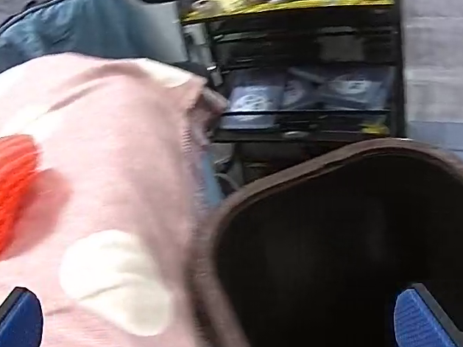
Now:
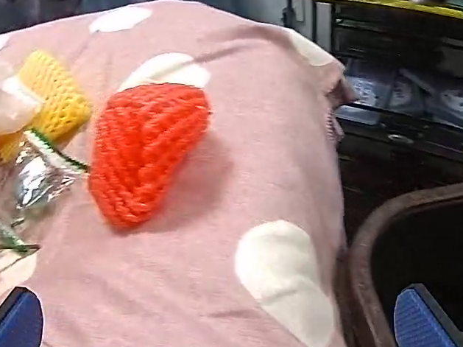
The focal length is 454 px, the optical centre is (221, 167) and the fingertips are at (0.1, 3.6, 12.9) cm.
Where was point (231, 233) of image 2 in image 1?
[61, 248]
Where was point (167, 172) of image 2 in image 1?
[4, 208]
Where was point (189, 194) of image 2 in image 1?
[34, 224]
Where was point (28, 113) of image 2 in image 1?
out of view
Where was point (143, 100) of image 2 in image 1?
out of view
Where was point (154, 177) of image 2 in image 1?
out of view
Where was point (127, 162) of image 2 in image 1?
out of view
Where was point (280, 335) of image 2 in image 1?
[97, 323]
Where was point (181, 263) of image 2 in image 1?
[20, 279]
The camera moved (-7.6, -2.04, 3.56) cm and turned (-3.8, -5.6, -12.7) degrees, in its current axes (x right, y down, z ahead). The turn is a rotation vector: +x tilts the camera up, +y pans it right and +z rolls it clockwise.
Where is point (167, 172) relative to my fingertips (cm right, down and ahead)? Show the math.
In image 1: (4, 208)
Lens distortion: too large to triangulate
Estimated depth ≈ 21.9 cm
Right of the camera = (x − centre x) × depth / focal length = (167 − 221) × 21.9 / 454 = -2.6 cm
Down from the camera = (y − centre y) × depth / focal length = (172 − 167) × 21.9 / 454 = 0.2 cm
Offset = (right, down, depth) − fingertips = (-2.6, 0.2, 21.9) − (0.1, 3.6, 12.9) = (-2.7, -3.4, 9.0) cm
Between the fingers? no
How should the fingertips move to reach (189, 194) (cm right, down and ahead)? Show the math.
In image 1: (34, 224)
Lens distortion: too large to triangulate
Estimated depth ≈ 24.0 cm
Right of the camera = (x − centre x) × depth / focal length = (189 − 221) × 24.0 / 454 = -1.7 cm
Down from the camera = (y − centre y) × depth / focal length = (194 − 167) × 24.0 / 454 = 1.4 cm
Offset = (right, down, depth) − fingertips = (-1.7, 1.4, 24.0) − (0.1, 3.6, 12.9) = (-1.8, -2.2, 11.1) cm
Between the fingers? no
